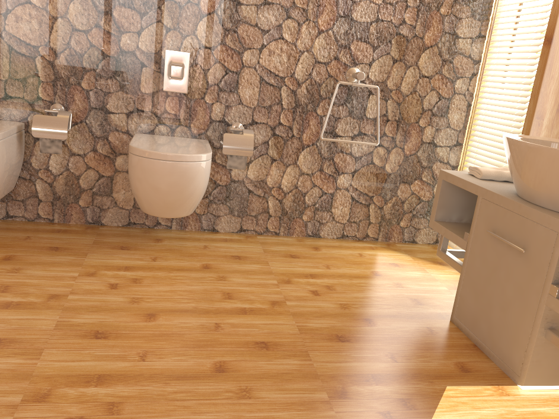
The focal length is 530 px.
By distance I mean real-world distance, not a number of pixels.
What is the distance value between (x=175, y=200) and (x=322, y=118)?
946 millimetres

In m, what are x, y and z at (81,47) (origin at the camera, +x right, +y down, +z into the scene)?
(-0.94, -0.77, 2.51)

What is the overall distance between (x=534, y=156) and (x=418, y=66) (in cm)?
130

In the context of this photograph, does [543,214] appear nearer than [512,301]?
Yes

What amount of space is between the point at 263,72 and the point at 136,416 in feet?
6.06

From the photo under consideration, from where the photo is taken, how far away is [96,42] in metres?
2.52

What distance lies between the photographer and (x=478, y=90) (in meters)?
2.94

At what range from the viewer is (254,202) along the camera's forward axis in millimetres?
2879

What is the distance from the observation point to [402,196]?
3.03 m

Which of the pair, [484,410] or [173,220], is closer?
[484,410]

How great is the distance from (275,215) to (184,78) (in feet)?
2.86

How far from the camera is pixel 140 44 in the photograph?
2555mm

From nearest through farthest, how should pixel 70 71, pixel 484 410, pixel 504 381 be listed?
pixel 484 410 → pixel 504 381 → pixel 70 71

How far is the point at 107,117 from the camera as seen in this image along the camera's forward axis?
2620 mm

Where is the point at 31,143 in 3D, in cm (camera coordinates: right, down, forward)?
(-122, -32, 259)

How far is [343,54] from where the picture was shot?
2.75 metres

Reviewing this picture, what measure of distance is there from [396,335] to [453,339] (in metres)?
0.23

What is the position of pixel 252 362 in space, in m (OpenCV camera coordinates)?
(-0.09, 0.49, 1.67)

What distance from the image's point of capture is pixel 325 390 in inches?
61.8

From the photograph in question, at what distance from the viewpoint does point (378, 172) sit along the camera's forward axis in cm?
296

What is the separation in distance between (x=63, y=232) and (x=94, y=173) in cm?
33

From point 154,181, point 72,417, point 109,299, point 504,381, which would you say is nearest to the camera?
point 72,417

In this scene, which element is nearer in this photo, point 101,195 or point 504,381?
point 504,381
